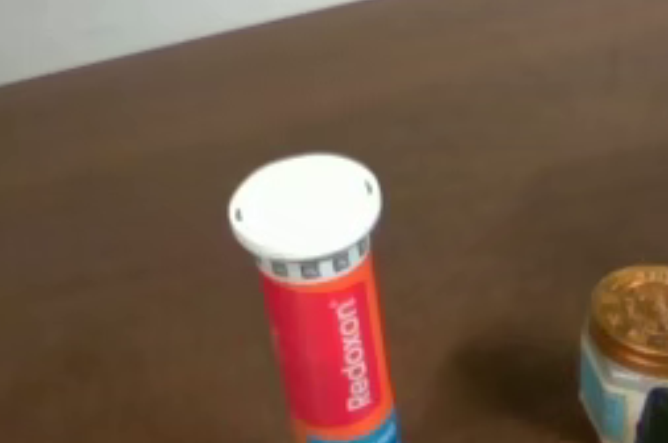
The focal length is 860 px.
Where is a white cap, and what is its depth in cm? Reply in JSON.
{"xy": [307, 201], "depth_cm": 18.2}
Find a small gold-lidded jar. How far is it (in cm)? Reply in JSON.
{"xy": [658, 341], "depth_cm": 24.0}
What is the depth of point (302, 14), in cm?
62.4
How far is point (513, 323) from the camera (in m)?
0.328
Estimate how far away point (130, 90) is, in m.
0.572
